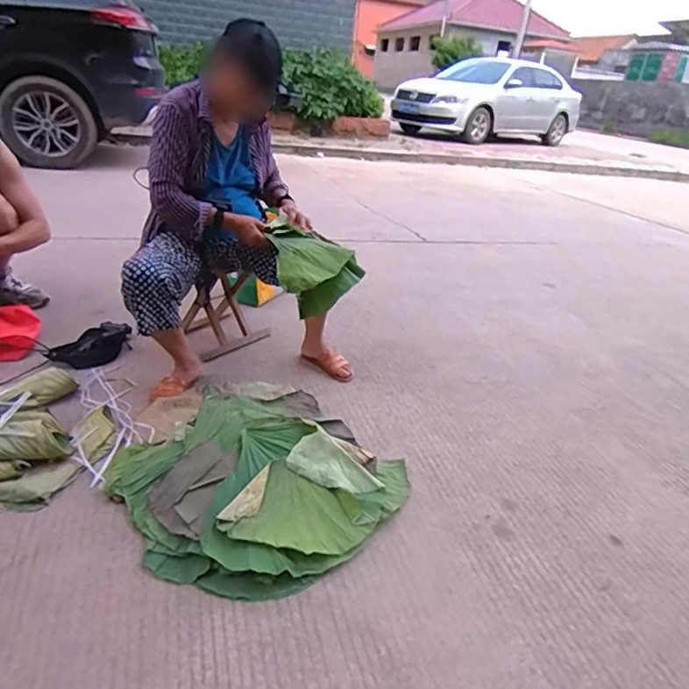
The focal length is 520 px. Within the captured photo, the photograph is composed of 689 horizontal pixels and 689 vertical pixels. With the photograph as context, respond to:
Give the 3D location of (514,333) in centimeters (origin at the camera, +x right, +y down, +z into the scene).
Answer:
(77.3, -5.0, 238.9)

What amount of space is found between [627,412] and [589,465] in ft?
1.396

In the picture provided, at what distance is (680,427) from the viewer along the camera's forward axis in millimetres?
1843

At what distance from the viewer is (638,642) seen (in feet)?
3.502

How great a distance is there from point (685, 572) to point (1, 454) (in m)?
1.656

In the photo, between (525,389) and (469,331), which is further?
(469,331)

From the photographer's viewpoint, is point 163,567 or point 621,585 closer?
point 163,567

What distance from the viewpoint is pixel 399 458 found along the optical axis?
148.8 centimetres

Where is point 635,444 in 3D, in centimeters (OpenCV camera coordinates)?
(94.8, 32.7, 171.0)

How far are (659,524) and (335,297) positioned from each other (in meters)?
1.082

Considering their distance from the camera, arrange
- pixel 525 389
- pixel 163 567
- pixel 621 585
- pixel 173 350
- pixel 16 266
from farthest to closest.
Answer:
pixel 16 266 > pixel 525 389 > pixel 173 350 > pixel 621 585 > pixel 163 567

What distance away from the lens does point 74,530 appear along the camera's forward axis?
115.2 centimetres

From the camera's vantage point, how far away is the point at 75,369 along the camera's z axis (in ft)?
5.684

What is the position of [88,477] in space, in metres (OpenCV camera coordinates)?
(-0.630, 0.326, 1.288)

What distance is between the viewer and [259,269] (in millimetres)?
1744

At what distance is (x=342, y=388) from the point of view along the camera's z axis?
1793 mm

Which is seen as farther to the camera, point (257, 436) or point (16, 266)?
point (16, 266)

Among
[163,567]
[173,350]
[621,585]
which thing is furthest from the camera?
[173,350]

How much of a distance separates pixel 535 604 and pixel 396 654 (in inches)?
13.39

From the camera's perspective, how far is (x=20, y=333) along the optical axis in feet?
5.843

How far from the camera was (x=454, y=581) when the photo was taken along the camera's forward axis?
3.729 feet

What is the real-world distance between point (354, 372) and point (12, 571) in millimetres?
1136

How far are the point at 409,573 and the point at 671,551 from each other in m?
0.690
